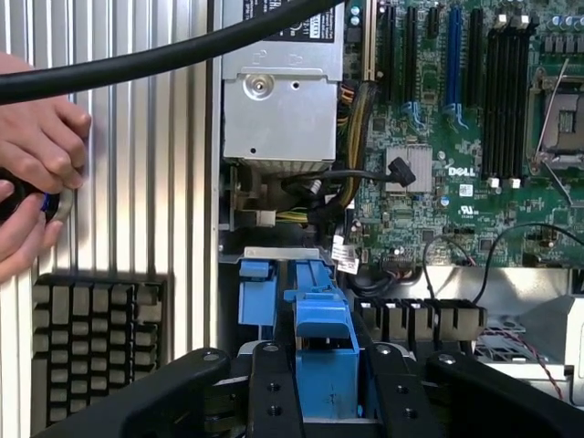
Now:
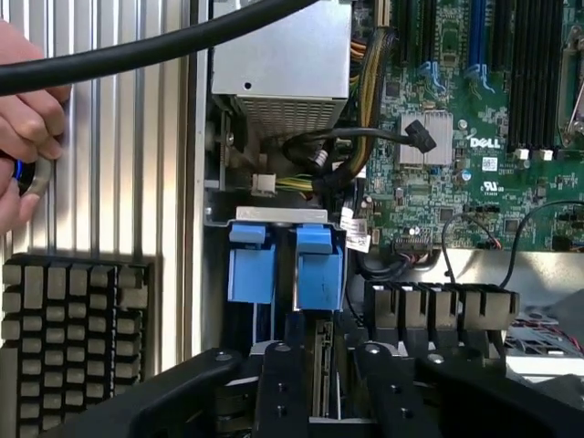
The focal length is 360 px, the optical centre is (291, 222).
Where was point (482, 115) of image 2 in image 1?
[458, 147]
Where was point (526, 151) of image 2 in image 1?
[496, 180]
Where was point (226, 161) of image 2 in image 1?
[235, 205]
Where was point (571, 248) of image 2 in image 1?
[538, 265]
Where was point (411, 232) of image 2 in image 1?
[396, 252]
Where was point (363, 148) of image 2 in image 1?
[351, 186]
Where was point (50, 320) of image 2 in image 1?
[76, 334]
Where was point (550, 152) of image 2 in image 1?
[518, 181]
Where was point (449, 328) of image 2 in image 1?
[427, 339]
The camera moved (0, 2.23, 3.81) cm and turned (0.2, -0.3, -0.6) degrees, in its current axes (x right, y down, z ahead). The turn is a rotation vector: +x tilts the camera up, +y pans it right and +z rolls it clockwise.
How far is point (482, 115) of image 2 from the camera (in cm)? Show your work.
In image 1: (458, 147)
Lens distortion: small
With the camera's turn undone = (458, 147) rotated by (-0.2, 0.3, 0.6) degrees = (461, 150)
Shift in y = 150 - 115 = 35 px
Pixels from centre = 150 - 222 = -72 px
Depth = (focal length * move down - pixels from centre * move ahead) / shift = (360 * 2.23 - (-72) * 3.81) / 35 = (802.8 - (-274.32)) / 35 = 1077.12 / 35 = 30.8 cm
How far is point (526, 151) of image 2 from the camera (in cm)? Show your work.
In image 1: (496, 180)
Lens distortion: small
With the camera's turn undone = (496, 180) rotated by (-0.2, 0.3, 0.6) degrees = (499, 183)
Shift in y = 183 - 151 = 32 px
Pixels from centre = 183 - 222 = -39 px
Depth = (focal length * move down - pixels from centre * move ahead) / shift = (360 * 2.23 - (-39) * 3.81) / 32 = (802.8 - (-148.59)) / 32 = 951.39 / 32 = 29.7 cm
